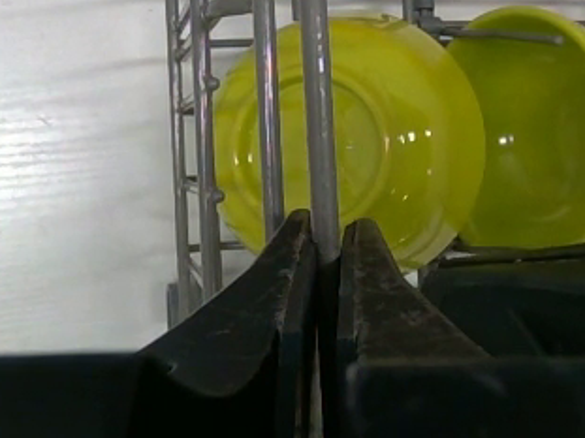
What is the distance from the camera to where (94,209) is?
1.109 feet

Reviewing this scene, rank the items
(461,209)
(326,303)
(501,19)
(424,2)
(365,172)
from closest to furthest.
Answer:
(326,303) < (365,172) < (461,209) < (501,19) < (424,2)

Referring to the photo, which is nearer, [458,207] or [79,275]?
[458,207]

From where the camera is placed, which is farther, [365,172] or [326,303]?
[365,172]

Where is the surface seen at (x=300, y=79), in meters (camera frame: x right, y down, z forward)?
(0.003, -0.047, 0.246)

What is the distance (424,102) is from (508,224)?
0.097 meters

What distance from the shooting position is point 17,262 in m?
0.333

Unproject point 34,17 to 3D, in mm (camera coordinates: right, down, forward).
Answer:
(-112, -88, 327)

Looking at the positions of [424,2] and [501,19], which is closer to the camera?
[501,19]

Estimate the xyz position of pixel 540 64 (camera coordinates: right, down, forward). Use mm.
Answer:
(107, -66, 304)

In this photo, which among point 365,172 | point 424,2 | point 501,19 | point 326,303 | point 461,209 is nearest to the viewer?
point 326,303

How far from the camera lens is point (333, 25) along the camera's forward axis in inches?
10.02

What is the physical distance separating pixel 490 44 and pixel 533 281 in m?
0.174

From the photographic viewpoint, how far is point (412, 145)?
0.246 m

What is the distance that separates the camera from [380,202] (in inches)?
9.66

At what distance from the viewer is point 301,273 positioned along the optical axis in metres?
0.113

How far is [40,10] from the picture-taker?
0.327 m

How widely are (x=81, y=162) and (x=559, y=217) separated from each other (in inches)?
8.21

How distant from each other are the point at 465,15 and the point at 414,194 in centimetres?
16.5

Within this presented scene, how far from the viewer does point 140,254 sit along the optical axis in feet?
1.127

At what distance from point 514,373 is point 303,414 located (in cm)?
7.0

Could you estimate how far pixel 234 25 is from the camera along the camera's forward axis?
0.347 m

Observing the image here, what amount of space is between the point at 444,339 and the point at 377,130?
0.163 m
